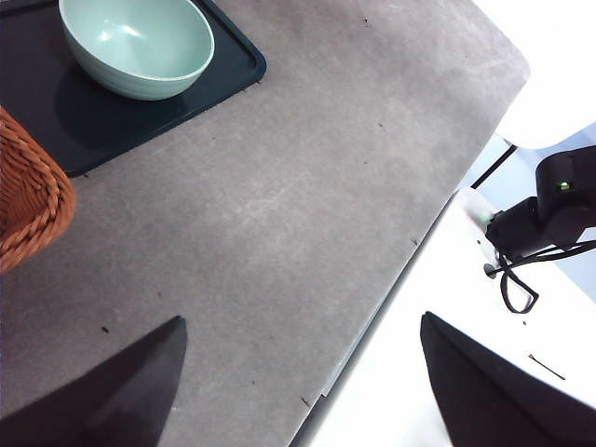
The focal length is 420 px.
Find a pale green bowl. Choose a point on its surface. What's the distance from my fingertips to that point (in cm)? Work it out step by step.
Where the fingertips would meet: pixel (308, 325), depth ≈ 12.3 cm
Pale green bowl: pixel (138, 44), depth ≈ 40.7 cm
Ahead = object depth - fingertip depth = 40.7 - 12.3 = 28.4 cm
Right of the fingertips ≈ -16.1 cm
Down from the fingertips ≈ -20.2 cm
Straight-line distance = sqrt(ahead^2 + right^2 + down^2) = sqrt(28.4^2 + (-16.1)^2 + (-20.2)^2) = 38.4 cm
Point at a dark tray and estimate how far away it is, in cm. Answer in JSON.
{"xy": [84, 121], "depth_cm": 34.9}
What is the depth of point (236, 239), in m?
0.370
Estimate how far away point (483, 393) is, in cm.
8.6
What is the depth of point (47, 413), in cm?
7.5
